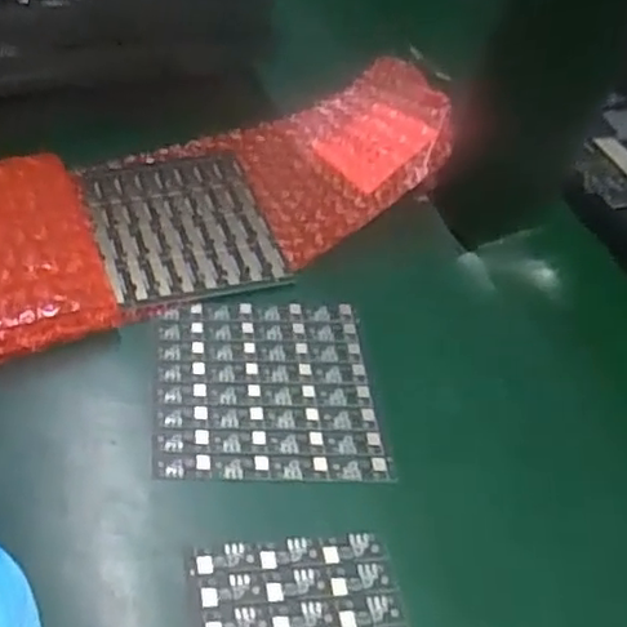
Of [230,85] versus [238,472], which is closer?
[238,472]

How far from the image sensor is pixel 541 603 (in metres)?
0.340

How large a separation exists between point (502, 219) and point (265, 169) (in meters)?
0.134

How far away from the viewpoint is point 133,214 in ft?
1.403

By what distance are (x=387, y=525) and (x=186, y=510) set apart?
3.19 inches

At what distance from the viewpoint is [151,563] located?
0.313 metres

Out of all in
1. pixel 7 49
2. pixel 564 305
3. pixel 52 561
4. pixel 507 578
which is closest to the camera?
pixel 52 561

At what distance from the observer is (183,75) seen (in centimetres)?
44.4

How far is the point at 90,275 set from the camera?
368 mm

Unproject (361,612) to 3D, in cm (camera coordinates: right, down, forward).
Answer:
(1.4, 10.9, 31.9)

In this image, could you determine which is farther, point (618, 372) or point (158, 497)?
point (618, 372)

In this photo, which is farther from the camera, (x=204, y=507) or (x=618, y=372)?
(x=618, y=372)

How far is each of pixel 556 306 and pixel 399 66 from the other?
172mm

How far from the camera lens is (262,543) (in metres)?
0.325

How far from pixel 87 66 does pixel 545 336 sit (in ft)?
0.919

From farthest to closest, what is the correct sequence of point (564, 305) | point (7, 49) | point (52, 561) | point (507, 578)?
point (564, 305)
point (7, 49)
point (507, 578)
point (52, 561)

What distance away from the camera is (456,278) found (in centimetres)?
43.6

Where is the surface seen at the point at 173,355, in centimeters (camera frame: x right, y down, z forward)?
(-6.8, 2.0, 37.4)

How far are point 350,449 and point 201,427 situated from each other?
65 millimetres

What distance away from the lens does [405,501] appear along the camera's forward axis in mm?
352

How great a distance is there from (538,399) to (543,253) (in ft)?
0.274

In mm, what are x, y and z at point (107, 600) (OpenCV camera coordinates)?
(-79, 108, 302)

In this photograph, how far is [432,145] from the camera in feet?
1.426
